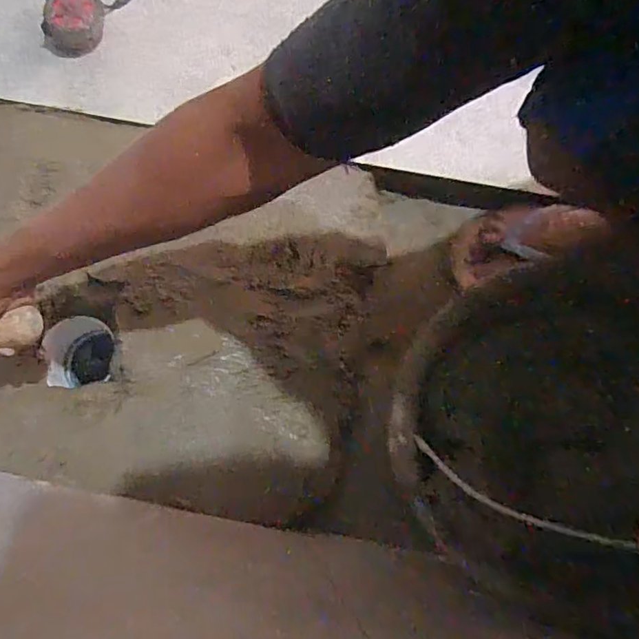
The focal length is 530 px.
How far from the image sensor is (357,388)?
57.7 centimetres

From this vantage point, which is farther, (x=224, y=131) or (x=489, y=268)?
(x=489, y=268)

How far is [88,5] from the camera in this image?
1.831 ft

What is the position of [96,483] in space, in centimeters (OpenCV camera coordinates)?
(-21.6, 16.0, 50.2)

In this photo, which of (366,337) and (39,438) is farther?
(366,337)

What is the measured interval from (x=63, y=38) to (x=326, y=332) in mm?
457

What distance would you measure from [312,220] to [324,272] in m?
0.059

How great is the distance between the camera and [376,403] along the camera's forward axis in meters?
0.576

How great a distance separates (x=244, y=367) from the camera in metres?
0.561

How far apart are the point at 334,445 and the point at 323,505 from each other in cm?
5.7

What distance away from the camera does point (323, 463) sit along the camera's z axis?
0.556 m

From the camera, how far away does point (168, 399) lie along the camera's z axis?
53.9 centimetres

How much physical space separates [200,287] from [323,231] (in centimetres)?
15.0

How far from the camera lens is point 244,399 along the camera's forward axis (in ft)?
1.822

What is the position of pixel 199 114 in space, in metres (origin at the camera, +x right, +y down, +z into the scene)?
(-0.077, -0.131, 0.325)

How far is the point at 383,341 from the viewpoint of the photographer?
593 millimetres

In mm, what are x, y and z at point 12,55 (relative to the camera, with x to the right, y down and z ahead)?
(-371, -320, 569)

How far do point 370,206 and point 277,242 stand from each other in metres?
0.114

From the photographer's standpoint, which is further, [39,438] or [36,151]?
[36,151]

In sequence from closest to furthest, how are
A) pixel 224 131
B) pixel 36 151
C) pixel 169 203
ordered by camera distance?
pixel 224 131 → pixel 169 203 → pixel 36 151

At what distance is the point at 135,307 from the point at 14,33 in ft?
1.241

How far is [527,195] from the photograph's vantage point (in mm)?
651

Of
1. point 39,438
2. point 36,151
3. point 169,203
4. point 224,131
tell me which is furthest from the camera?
point 36,151
